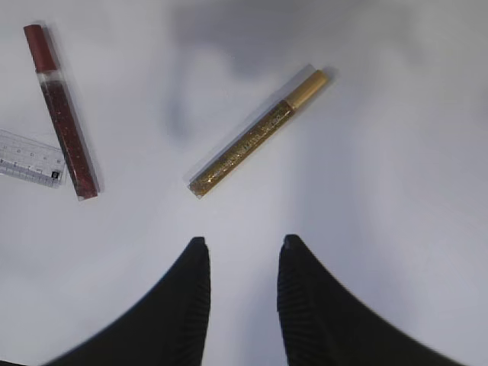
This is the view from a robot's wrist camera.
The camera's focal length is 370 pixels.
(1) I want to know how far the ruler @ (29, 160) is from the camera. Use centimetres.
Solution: 29.4 cm or so.
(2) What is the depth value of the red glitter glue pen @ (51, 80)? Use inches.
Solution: 10.9 in or so.
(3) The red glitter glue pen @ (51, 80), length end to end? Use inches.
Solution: It's about 5.1 in long.
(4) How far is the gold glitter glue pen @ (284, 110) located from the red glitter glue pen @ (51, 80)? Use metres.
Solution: Close to 0.172 m.
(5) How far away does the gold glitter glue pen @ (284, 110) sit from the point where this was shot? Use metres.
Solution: It's 0.272 m away.
